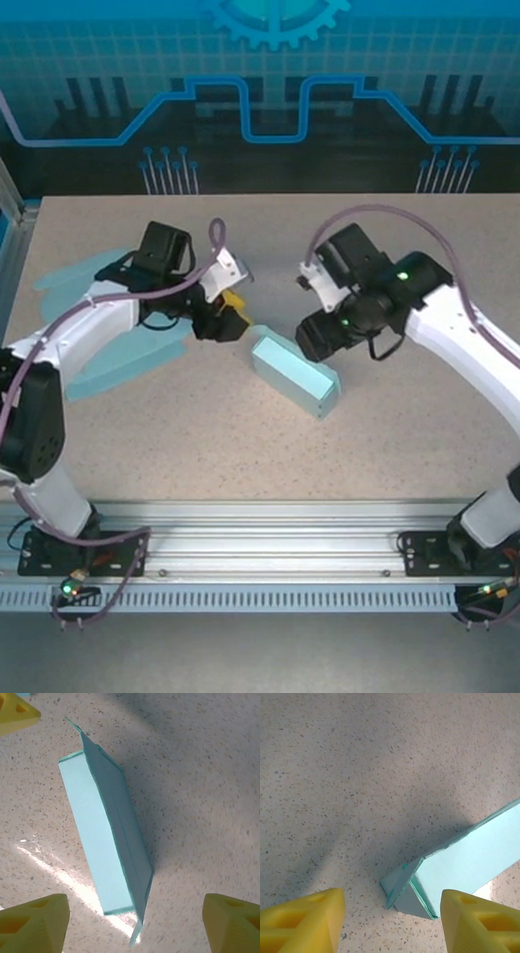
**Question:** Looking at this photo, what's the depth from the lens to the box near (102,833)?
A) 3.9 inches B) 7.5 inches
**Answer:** B)

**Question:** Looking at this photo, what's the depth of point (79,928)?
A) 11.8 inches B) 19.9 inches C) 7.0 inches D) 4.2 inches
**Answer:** A)

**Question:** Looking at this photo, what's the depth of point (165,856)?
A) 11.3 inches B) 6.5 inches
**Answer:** A)

